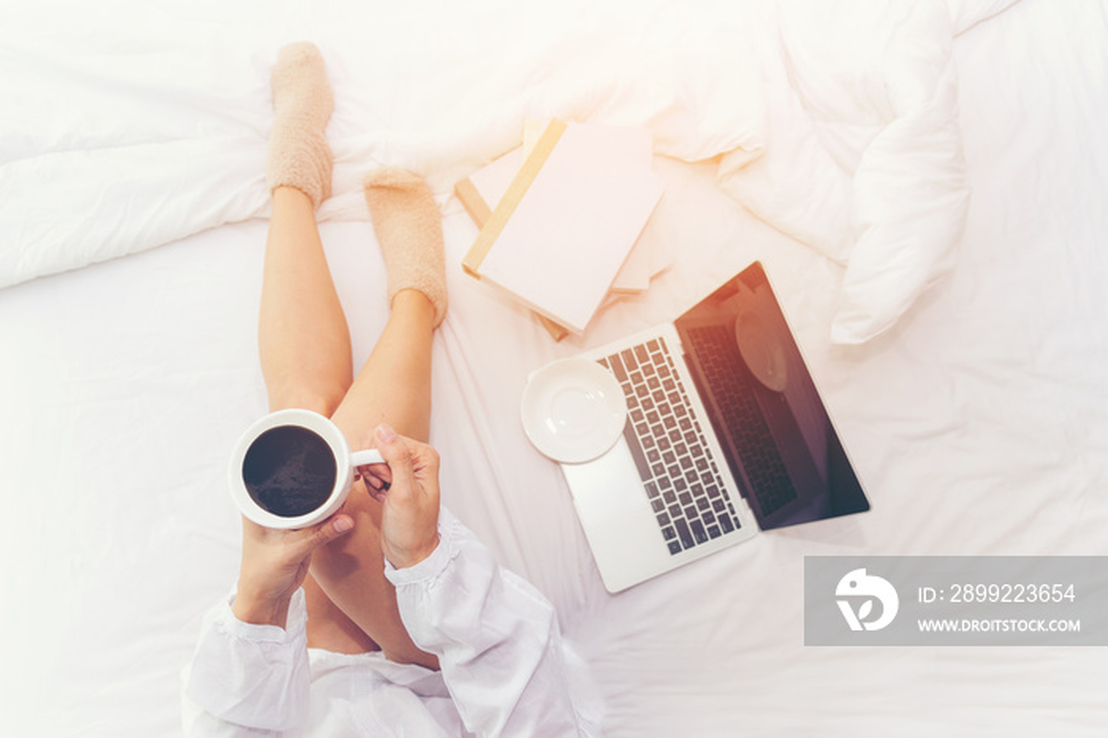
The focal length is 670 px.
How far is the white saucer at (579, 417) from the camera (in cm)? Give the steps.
Edge pixels: (573, 357), (573, 465)
Actual size ≈ 15.1 cm
Size in pixels = 465 - 357 = 108 px
Distance = focal length · actual size / size in pixels = 670 · 15.1 / 108 = 93.7 cm
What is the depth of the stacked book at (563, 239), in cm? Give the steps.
Edge pixels: (640, 131), (537, 315)
Actual size ≈ 29.5 cm
Size in pixels = √((640 - 537)² + (315 - 131)²) = 211 px
Distance = focal length · actual size / size in pixels = 670 · 29.5 / 211 = 93.7 cm
